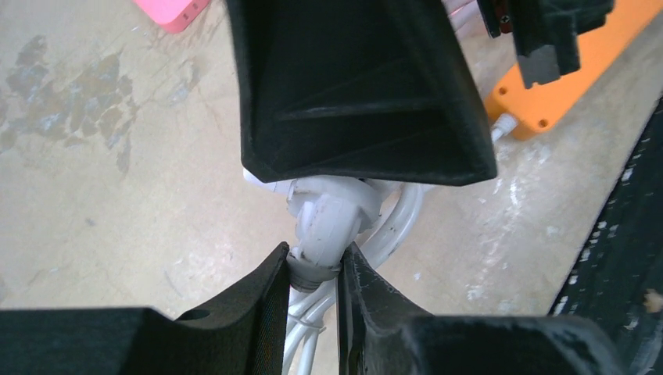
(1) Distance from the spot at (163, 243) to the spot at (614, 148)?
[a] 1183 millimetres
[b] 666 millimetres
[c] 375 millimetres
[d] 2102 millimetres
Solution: c
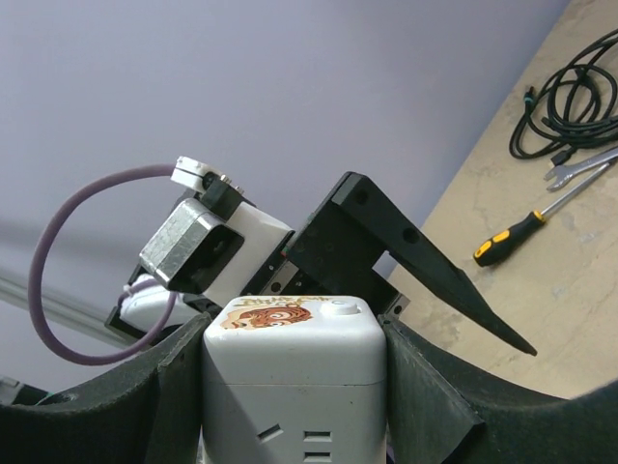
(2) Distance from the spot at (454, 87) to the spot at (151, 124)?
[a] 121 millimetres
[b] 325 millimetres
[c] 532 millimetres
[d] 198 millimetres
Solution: c
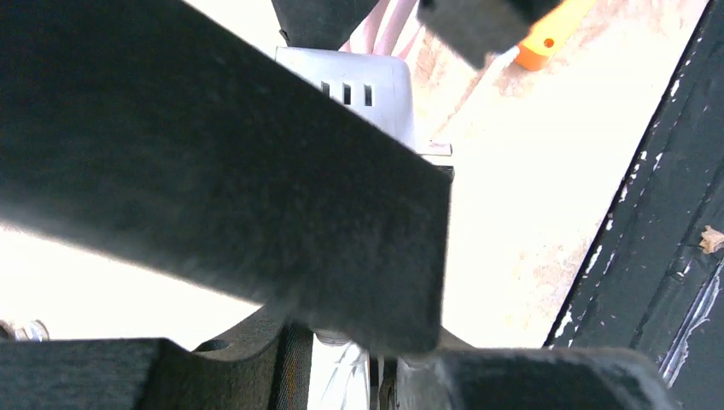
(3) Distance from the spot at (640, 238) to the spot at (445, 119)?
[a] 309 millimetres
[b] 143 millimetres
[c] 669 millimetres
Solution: b
